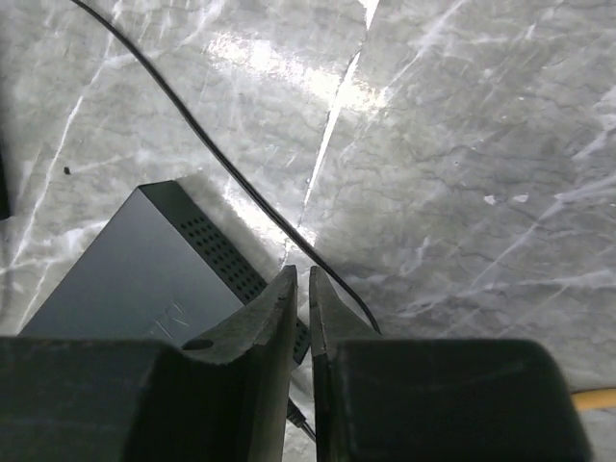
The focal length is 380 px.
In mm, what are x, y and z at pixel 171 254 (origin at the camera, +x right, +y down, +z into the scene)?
(-60, 11, 157)

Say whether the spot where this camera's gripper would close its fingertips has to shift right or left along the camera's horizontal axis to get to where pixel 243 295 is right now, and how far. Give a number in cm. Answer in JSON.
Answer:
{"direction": "left", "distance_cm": 2.5}

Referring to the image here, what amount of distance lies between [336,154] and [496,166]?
0.202 ft

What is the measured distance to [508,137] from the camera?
0.457ft

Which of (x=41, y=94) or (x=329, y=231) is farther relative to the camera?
(x=41, y=94)

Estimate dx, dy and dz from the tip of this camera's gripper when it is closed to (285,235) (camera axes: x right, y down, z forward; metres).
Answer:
(-0.008, -0.016, 0.021)

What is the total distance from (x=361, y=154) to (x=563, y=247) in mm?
85

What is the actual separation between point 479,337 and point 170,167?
0.157m

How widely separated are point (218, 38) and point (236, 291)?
10.6 centimetres

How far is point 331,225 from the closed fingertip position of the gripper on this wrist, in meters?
0.028

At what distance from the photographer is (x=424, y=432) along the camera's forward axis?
29 millimetres

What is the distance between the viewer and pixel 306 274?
17.2 cm

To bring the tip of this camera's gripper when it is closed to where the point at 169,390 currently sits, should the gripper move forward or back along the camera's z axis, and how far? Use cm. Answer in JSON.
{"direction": "back", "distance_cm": 10.6}

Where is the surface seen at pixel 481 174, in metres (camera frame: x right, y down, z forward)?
(0.064, -0.021, 0.144)

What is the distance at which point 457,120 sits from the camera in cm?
14.2

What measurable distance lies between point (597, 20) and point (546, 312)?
106 millimetres

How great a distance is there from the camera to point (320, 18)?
0.146 m

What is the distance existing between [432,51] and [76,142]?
17.0 centimetres

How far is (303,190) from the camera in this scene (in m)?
0.163

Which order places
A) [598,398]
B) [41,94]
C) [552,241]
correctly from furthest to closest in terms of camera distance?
[41,94]
[552,241]
[598,398]

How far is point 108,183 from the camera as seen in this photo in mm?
187

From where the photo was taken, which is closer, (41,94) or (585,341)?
(585,341)

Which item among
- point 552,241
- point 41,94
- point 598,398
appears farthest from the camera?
point 41,94

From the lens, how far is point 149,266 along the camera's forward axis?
161 mm

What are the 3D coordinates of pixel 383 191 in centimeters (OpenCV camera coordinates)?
(2.8, -1.5, 15.5)

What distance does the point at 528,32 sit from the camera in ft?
0.427
